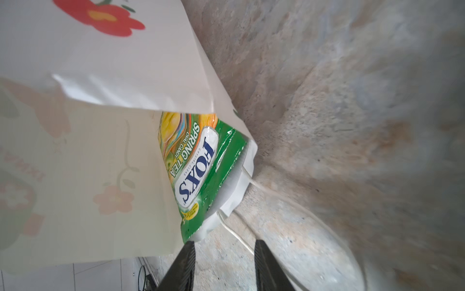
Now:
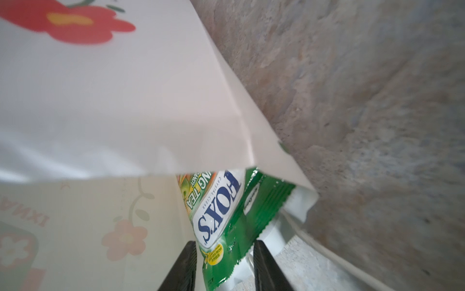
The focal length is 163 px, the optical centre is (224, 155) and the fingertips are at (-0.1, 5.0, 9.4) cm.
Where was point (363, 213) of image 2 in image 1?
[290, 162]
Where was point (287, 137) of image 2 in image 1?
[251, 115]
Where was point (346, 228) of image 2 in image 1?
[282, 174]
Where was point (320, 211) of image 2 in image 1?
[268, 166]
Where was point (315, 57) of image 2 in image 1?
[269, 60]
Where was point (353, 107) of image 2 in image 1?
[288, 94]
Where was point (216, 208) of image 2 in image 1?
[195, 174]
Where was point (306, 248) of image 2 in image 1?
[259, 194]
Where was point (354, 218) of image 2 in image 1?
[286, 166]
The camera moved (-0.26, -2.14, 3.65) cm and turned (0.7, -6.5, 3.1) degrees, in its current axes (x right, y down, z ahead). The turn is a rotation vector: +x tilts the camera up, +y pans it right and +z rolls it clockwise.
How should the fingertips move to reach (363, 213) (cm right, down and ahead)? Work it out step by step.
In image 1: (290, 162)
Lens distortion: small
Corrected for the turn = (290, 162) rotated by (-0.7, 6.5, -3.1) degrees = (313, 160)
Disparity in y = 160 - 213 = -53 px
Pixels from centre = 160 - 155 = 5 px
Depth = (focal length * move down - pixels from centre * move ahead) / disparity = (163 * (-2.14) - 5 * 3.65) / (-53) = (-348.82 - 18.25) / (-53) = -367.07 / (-53) = 6.9 cm
Right of the camera ≈ 5.9 cm
Down from the camera ≈ 2.2 cm
From the fingertips = (right, down, depth) - fingertips = (5.9, 2.2, 6.9) - (-0.1, 5.0, 9.4) = (6.0, -2.8, -2.5) cm
Between the fingers? no
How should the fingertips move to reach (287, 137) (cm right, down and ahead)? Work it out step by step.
In image 1: (251, 115)
Lens distortion: small, but non-square pixels can throw off triangulation
Depth ≈ 10.4 cm
Right of the camera = (x - centre x) * depth / focal length = (287 - 224) * 10.4 / 163 = 4.0 cm
Down from the camera = (y - centre y) * depth / focal length = (137 - 155) * 10.4 / 163 = -1.1 cm
From the fingertips = (right, down, depth) - fingertips = (4.0, -1.1, 10.4) - (-0.1, 5.0, 9.4) = (4.1, -6.1, 1.0) cm
Between the fingers? no
